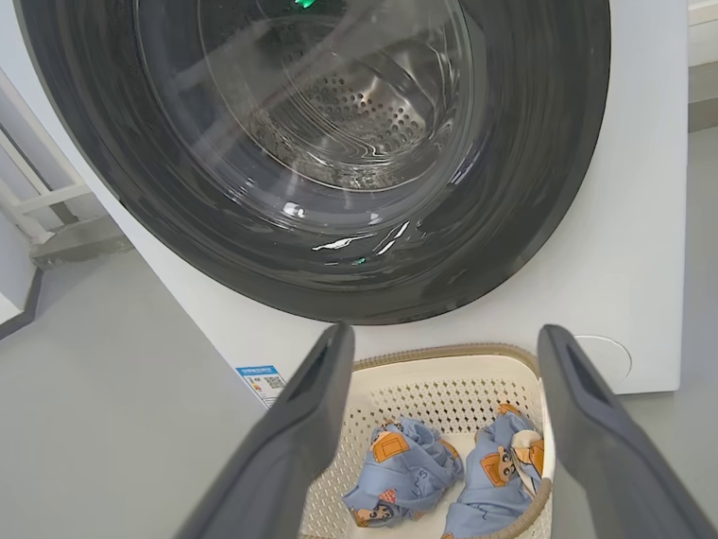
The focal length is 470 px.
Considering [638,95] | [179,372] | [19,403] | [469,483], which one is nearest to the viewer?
[638,95]

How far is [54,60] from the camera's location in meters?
0.410

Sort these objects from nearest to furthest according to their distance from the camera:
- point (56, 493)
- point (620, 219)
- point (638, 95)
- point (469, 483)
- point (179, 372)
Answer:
point (638, 95), point (620, 219), point (469, 483), point (56, 493), point (179, 372)

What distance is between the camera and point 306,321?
56.5 cm

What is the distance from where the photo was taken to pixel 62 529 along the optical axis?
0.727m

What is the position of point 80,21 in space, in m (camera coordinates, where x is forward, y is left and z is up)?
(0.391, 0.218, 0.195)

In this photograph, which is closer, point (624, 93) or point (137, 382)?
point (624, 93)

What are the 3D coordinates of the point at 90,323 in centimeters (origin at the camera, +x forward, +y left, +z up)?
(132.5, 69.5, -14.3)

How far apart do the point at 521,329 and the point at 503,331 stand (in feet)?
0.068

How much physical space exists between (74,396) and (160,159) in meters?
0.786

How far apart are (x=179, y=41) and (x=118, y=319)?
1.015 meters

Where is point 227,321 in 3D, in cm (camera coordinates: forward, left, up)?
(60.3, 15.8, -6.4)

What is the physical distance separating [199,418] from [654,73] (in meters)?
0.794

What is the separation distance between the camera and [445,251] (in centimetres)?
40.6

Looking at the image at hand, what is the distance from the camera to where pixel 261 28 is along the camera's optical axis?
1.340 ft

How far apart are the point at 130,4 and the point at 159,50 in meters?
0.040

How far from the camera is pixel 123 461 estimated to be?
0.801m

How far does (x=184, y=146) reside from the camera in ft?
1.514

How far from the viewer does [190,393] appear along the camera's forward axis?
88.0 cm

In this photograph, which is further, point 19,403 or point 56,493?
point 19,403

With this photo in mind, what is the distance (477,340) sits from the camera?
0.511 meters

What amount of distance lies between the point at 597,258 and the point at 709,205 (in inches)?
20.60
